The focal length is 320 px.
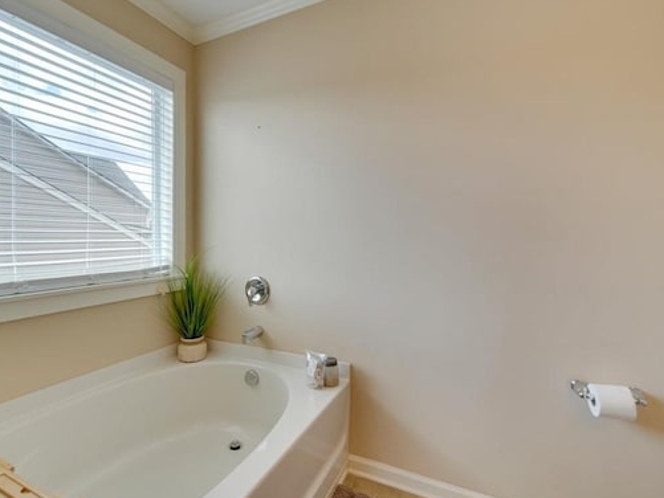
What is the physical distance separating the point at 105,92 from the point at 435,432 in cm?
228

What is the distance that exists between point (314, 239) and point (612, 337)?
129cm

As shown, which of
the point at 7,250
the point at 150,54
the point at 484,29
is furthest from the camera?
the point at 150,54

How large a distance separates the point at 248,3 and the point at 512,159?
162cm

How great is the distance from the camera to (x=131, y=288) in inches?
65.3

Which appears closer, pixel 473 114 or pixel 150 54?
pixel 473 114

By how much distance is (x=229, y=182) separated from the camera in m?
1.93

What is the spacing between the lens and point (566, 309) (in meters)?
1.34

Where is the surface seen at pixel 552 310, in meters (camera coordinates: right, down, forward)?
(0.88, 0.24, 1.36)

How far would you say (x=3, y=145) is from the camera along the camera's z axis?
1.15m

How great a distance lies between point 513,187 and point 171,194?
180 centimetres

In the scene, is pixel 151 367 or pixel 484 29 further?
pixel 151 367

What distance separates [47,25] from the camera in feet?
4.09

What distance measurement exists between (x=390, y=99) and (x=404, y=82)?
98 mm

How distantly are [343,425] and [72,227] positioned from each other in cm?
160

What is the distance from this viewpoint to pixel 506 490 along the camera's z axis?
1460mm

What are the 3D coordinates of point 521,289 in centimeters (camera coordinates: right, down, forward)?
(78, 16, 139)

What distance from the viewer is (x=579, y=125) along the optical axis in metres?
1.30

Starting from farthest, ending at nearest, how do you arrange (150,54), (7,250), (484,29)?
(150,54), (484,29), (7,250)

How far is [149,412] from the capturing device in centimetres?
163

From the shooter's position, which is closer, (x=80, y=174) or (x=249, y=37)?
(x=80, y=174)

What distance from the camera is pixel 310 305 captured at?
1.76m

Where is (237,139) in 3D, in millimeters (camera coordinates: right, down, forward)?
(-572, -661, 1892)
